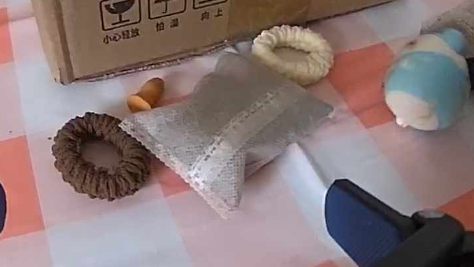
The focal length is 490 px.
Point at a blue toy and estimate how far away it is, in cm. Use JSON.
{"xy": [426, 83], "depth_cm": 20.8}
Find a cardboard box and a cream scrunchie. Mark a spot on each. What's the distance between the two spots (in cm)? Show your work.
Cardboard box: at (113, 2), depth: about 22.9 cm
Cream scrunchie: at (308, 71), depth: about 25.3 cm
Difference across the image: about 10.5 cm
Depth difference = 25.3 - 22.9 = 2.4 cm
Distance = sqrt(difference across the image^2 + depth difference^2) = sqrt(10.5^2 + 2.4^2) = 10.8 cm
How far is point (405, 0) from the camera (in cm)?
31.4
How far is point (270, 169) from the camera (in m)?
0.220
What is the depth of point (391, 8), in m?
0.309
